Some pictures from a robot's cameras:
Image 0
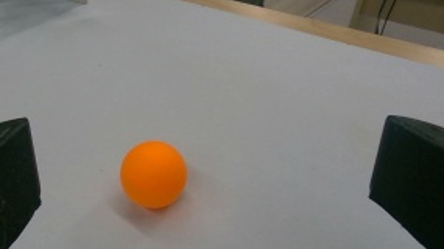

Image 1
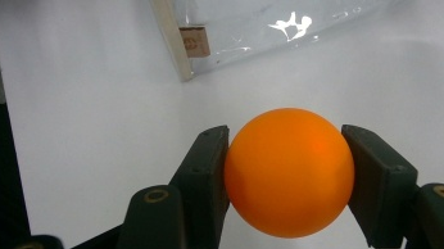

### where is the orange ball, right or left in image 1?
Right

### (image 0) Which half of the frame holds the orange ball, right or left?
Left

